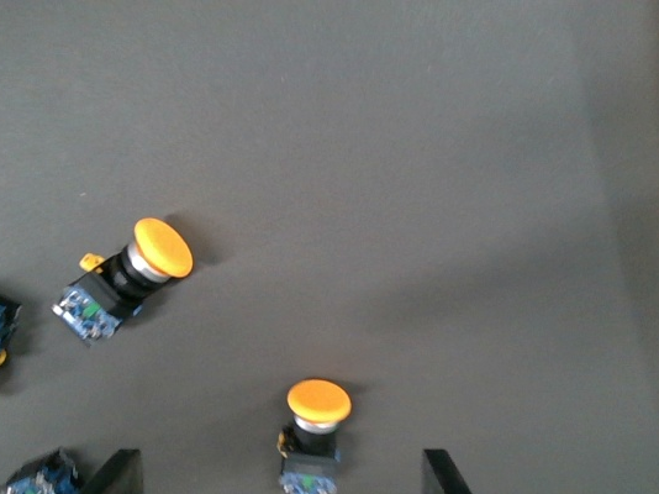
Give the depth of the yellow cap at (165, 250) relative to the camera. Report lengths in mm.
264
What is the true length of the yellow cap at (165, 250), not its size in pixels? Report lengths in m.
0.039
